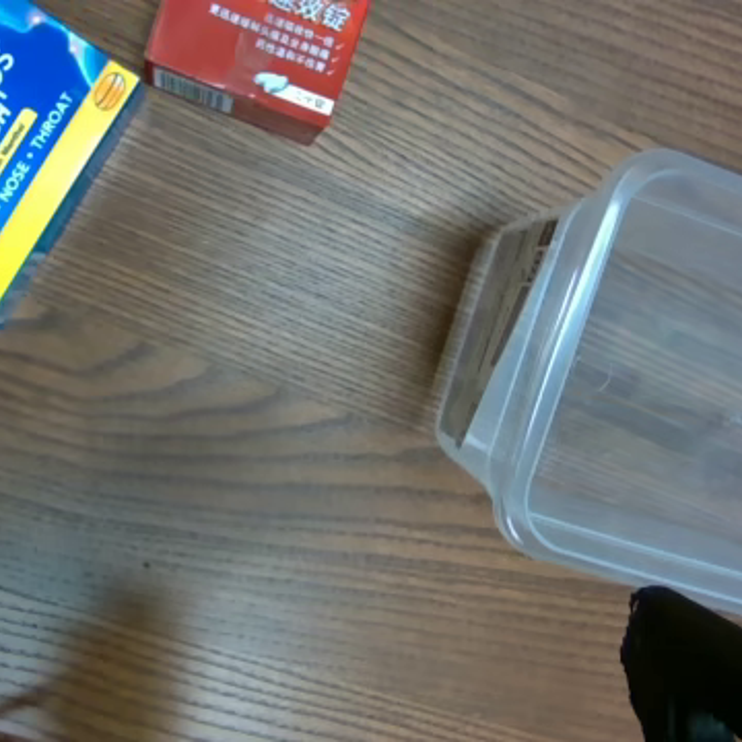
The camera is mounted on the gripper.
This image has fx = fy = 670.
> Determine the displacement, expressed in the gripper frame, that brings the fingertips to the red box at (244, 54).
0.022 m to the left / 0.070 m up / 0.200 m forward.
